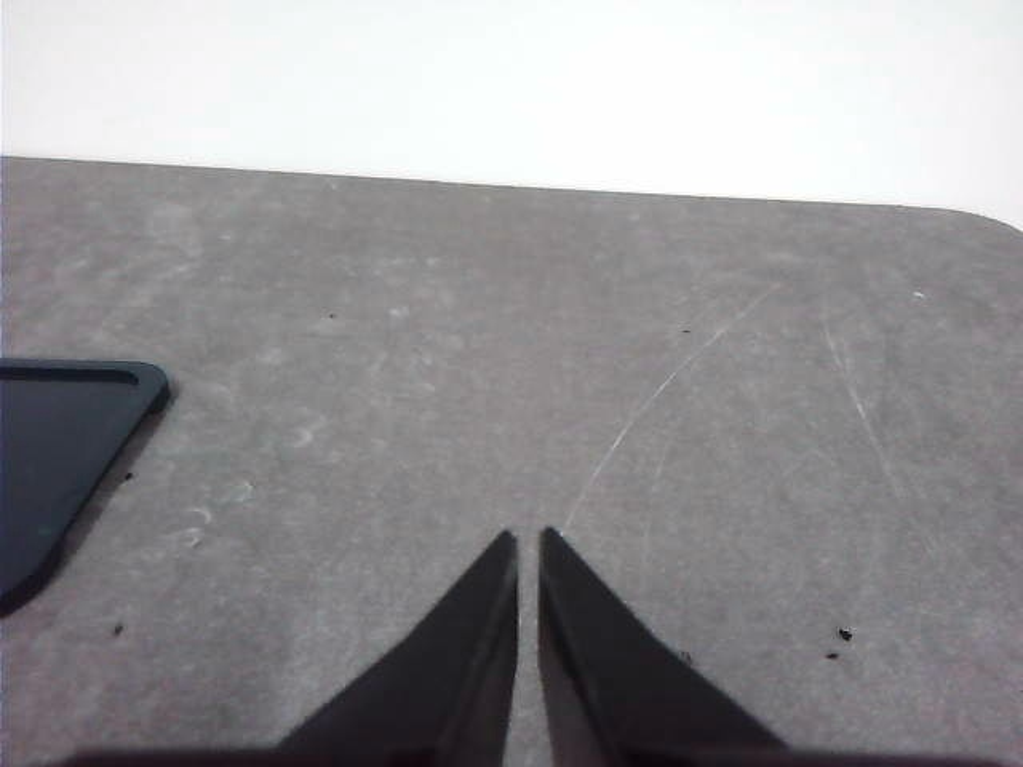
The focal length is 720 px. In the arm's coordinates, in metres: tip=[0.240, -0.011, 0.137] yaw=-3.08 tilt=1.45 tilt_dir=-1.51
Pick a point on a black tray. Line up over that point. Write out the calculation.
Black tray: pixel (55, 446)
Going straight down, the gripper lands: below the picture
Gap right in the picture ≈ -0.208 m
Gap up in the picture ≈ 0.176 m
Picture right, in the arm's axes = (cos(yaw), sin(yaw)) = (cos(-3.08), sin(-3.08)) = (-0.998, -0.062)
Picture up, in the arm's axes = (-sin(yaw), cos(yaw)) = (0.062, -0.998)
Move = gap right × picture right + gap up × picture up = -0.208 × (-0.998, -0.062) + 0.176 × (0.062, -0.998) = (0.218, -0.163) m
Goal = tip + move = (0.240, -0.011) + (0.218, -0.163) = (0.458, -0.174) m
Length of the move = √(0.218² + (-0.163)²) = 0.272 m
Lined up already (within 0.02 m)? 0.272 ≥ 0.02, so no
